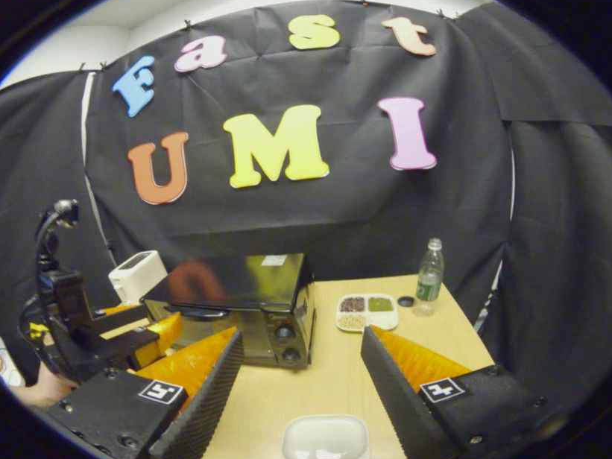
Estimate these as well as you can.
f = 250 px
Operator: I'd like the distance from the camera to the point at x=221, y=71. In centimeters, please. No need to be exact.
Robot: 70
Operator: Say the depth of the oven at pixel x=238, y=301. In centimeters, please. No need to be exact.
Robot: 40
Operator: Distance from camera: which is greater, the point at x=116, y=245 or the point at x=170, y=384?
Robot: point at x=116, y=245
